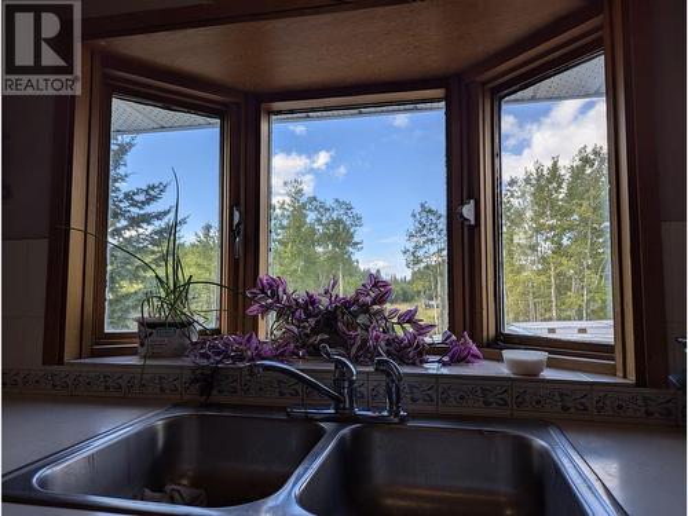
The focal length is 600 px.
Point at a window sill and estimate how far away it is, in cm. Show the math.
Pixel: (438, 372)
Opposite edges: (66, 363), (632, 384)
Size in the image = √((632 − 66)² + (384 − 363)²) = 566 px
Physical size ≈ 115.7 cm
Distance from the camera = focal length × physical size / size in the image = 600 × 115.7 / 566 = 122.7 cm
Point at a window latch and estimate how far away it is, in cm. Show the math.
Pixel: (235, 230)
Opposite edges: (234, 205), (237, 259)
Size in the image = √((237 − 234)² + (259 − 205)²) = 54 px
Physical size ≈ 14.0 cm
Distance from the camera = focal length × physical size / size in the image = 600 × 14.0 / 54 = 155.6 cm
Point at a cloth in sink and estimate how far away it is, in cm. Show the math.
Pixel: (176, 496)
Opposite edges: (142, 496), (207, 497)
Size in the image = √((207 − 142)² + (497 − 496)²) = 65 px
Physical size ≈ 11.5 cm
Distance from the camera = focal length × physical size / size in the image = 600 × 11.5 / 65 = 106.2 cm
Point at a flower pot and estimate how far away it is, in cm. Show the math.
Pixel: (164, 337)
Opposite edges: (139, 337), (197, 337)
Size in the image = 197 − 139 = 58 px
Physical size ≈ 13.6 cm
Distance from the camera = focal length × physical size / size in the image = 600 × 13.6 / 58 = 140.7 cm
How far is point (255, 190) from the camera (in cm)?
156.8
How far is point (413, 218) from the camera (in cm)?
149.4
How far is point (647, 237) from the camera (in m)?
1.109
